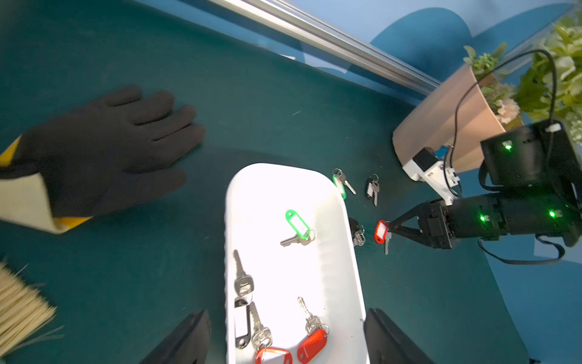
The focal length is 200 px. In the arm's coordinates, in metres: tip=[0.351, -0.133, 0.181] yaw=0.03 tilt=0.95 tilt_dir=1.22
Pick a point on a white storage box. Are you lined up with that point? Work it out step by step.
White storage box: pixel (312, 272)
Where the gripper would land if lowered straight down: (233, 296)
Error right in the picture ≈ 0.122 m
Error up in the picture ≈ 0.023 m
Picture right, in the arm's axes = (cos(yaw), sin(yaw)) = (cos(0.03), sin(0.03)) = (1.000, 0.030)
Picture up, in the arm's axes = (-sin(yaw), cos(yaw)) = (-0.030, 1.000)
Move = error right × picture right + error up × picture up = 0.122 × (1.000, 0.030) + 0.023 × (-0.030, 1.000) = (0.121, 0.027) m
New position = tip + move = (0.351, -0.133) + (0.121, 0.027) = (0.472, -0.106) m
Distance to move = √(0.121² + 0.027²) = 0.124 m
Lined up (within 0.02 m)? 0.124 ≥ 0.02, so no
